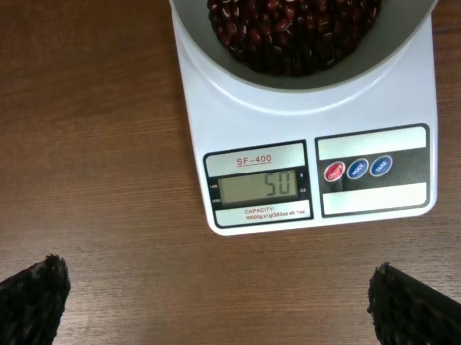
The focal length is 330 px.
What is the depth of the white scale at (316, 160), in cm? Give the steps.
Physical span ≈ 15.2 cm
Edge pixels: (190, 125), (436, 109)
Span in pixels = √((436 − 190)² + (125 − 109)²) = 247 px
Distance from the camera = focal length × physical span / span in pixels = 330 × 15.2 / 247 = 20.3 cm
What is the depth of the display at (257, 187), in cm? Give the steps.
Physical span ≈ 5.2 cm
Edge pixels: (219, 192), (297, 183)
Span in pixels = √((297 − 219)² + (192 − 183)²) = 79 px
Distance from the camera = focal length × physical span / span in pixels = 330 × 5.2 / 79 = 21.7 cm
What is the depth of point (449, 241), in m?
0.225
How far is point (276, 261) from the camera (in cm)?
24.4
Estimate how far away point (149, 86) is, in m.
0.238
